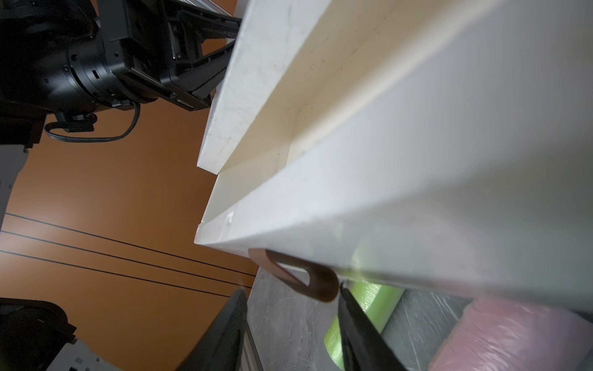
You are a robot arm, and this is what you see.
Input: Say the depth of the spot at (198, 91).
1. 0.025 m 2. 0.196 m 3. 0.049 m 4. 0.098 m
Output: 2.
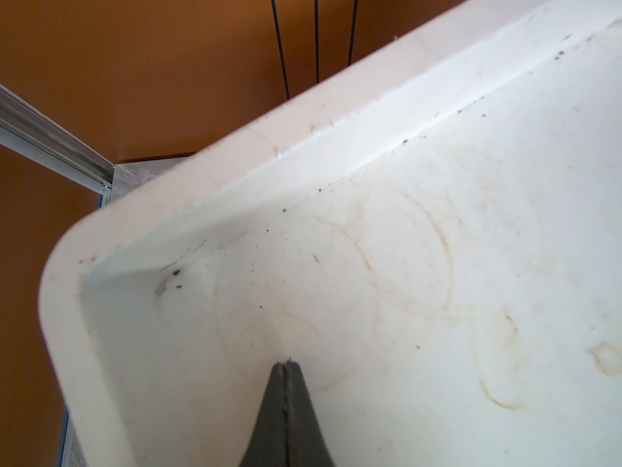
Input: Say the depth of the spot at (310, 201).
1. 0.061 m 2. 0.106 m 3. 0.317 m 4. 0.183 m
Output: 2.
